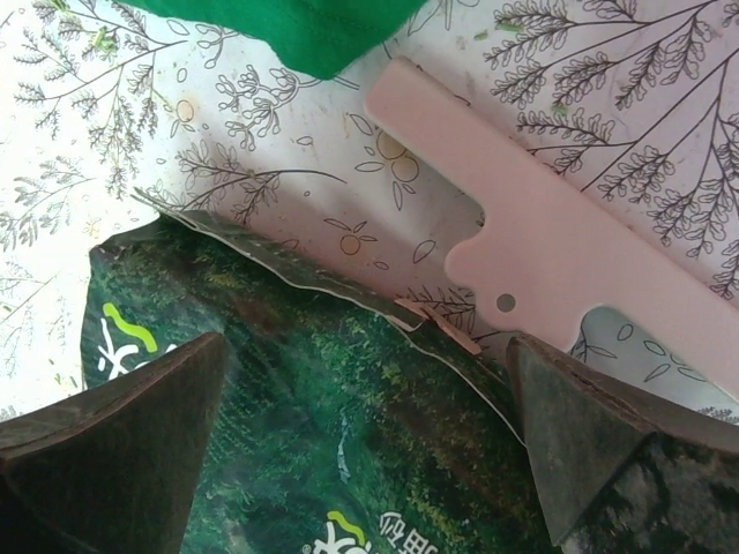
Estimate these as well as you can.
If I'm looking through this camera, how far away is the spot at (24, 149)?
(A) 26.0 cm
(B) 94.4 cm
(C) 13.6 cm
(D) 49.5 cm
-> A
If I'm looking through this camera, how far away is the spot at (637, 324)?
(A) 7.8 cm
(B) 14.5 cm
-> B
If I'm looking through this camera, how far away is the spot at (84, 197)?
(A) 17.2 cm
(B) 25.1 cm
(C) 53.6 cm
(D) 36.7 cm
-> B
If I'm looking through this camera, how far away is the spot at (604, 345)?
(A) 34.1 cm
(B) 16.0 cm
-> B
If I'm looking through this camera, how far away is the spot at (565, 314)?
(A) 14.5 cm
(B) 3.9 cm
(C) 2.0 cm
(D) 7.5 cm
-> A
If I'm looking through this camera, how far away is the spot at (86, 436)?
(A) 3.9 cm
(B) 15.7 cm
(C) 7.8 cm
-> C
